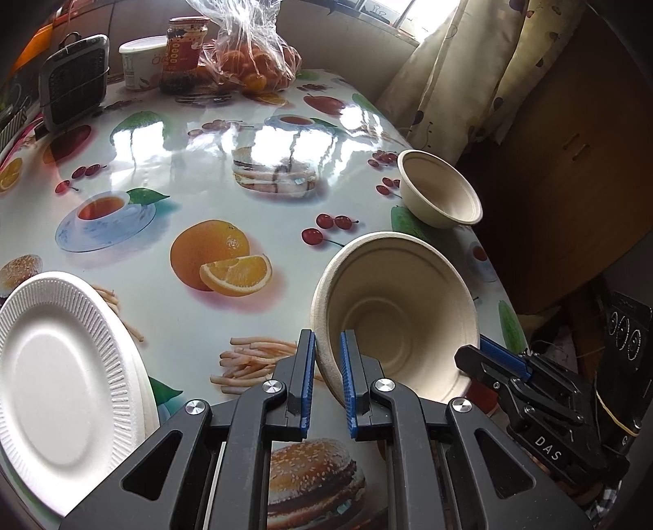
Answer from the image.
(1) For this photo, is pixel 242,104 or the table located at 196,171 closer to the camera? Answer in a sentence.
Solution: Of pixel 242,104 and the table located at 196,171, the lower depth value goes to the table located at 196,171.
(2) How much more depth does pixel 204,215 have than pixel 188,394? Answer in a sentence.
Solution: Relative to pixel 188,394, pixel 204,215 is further back by 6.4 cm.
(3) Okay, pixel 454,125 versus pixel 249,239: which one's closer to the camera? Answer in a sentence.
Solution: Of pixel 249,239 and pixel 454,125, the one nearer the lens is pixel 249,239.
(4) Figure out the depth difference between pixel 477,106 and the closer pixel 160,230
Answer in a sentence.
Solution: In this image, pixel 477,106 is behind pixel 160,230 by roughly 24.4 cm.
